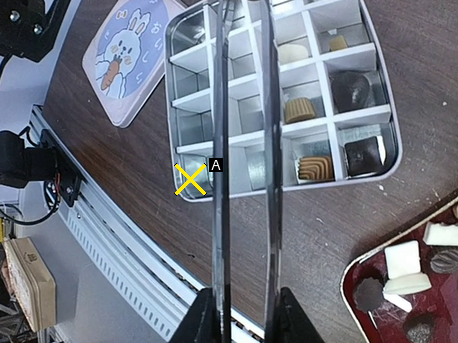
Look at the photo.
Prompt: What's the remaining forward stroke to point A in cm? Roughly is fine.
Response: 15 cm

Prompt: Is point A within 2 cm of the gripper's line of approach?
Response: No

